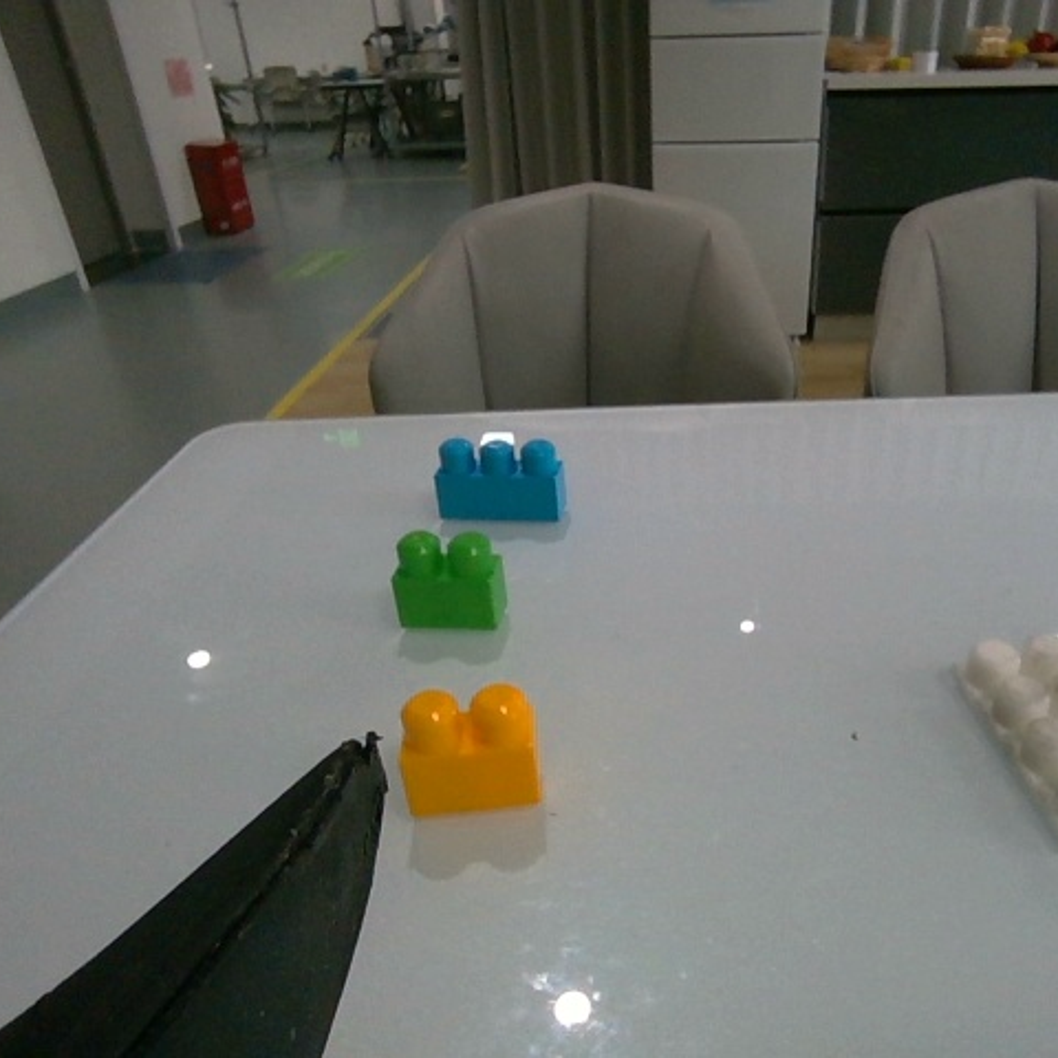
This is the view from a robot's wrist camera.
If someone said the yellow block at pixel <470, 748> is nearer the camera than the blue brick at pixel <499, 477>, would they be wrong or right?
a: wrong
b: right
b: right
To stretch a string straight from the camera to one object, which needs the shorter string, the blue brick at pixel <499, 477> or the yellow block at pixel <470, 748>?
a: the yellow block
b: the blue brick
a: the yellow block
